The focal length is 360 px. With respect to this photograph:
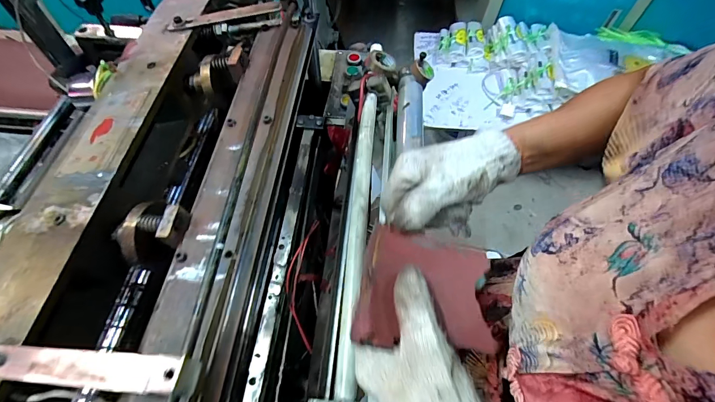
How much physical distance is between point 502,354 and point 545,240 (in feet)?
0.498

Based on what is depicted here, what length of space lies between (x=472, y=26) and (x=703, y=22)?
983 mm

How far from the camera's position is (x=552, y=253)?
0.267 meters

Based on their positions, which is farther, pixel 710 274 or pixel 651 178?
pixel 651 178

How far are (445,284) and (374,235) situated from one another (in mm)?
67

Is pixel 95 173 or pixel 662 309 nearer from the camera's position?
pixel 662 309

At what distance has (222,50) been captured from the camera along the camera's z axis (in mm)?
539

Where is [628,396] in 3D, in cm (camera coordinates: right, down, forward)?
(15.0, 10.8, 19.9)

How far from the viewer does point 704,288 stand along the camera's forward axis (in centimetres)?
18.1

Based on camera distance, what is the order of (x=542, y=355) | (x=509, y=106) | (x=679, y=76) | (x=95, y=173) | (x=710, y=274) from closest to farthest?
(x=710, y=274), (x=542, y=355), (x=679, y=76), (x=95, y=173), (x=509, y=106)

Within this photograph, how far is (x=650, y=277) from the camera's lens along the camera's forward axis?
20.9 cm

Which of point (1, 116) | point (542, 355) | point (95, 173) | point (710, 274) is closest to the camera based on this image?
point (710, 274)

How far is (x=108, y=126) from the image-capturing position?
37.5 centimetres

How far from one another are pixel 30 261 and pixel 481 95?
1.513 metres

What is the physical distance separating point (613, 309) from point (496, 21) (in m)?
1.674

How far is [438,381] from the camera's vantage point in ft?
0.732

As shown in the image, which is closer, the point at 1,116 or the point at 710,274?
the point at 710,274

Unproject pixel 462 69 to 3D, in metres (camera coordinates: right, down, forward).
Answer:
(0.455, -0.568, 1.561)

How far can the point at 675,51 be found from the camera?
1604 mm

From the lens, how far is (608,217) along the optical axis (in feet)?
0.796

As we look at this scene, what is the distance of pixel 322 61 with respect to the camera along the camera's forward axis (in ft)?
2.587

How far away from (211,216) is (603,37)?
1.958m

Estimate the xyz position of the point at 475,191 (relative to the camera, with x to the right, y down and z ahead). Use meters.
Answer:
(0.103, -0.008, 0.316)
